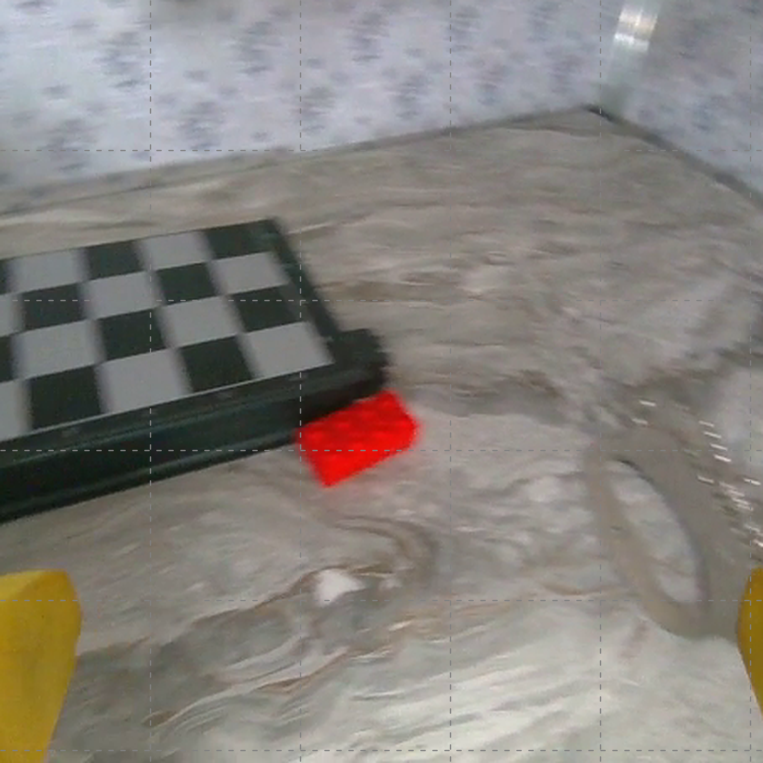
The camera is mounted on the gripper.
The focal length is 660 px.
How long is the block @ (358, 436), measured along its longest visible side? 65 millimeters.
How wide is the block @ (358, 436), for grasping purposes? 36 millimeters.
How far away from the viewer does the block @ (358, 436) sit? 366 millimeters.
